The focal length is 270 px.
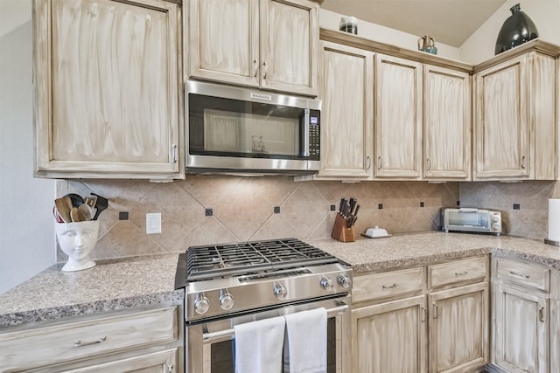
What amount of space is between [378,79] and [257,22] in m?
0.92

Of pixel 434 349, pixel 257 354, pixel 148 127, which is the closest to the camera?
pixel 257 354

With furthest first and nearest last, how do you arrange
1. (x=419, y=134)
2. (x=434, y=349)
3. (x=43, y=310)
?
1. (x=419, y=134)
2. (x=434, y=349)
3. (x=43, y=310)

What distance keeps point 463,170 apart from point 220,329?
7.19 feet

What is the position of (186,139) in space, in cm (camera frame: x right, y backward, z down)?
(-49, -142, -25)

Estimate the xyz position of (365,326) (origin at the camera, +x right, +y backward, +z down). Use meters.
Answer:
(0.47, -1.47, 0.77)

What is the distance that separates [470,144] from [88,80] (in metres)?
2.67

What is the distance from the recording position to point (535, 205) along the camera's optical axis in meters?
2.11

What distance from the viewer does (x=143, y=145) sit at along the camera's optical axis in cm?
138

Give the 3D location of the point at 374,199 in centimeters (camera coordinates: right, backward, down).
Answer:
(81, -231, 11)

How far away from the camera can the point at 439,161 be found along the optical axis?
213 cm

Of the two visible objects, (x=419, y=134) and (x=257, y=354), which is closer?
(x=257, y=354)

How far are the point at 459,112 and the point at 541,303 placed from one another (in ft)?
4.70

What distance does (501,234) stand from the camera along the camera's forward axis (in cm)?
227

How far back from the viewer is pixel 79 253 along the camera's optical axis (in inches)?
51.8

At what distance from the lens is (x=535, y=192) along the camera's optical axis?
2111 millimetres

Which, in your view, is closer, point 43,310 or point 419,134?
point 43,310

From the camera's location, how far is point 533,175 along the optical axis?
1918 mm

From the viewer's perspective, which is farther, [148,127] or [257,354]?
[148,127]

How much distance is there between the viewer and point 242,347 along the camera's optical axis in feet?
3.74

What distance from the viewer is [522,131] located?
6.43 ft

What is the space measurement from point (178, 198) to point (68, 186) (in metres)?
0.58

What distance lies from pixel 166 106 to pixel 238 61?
1.55 ft
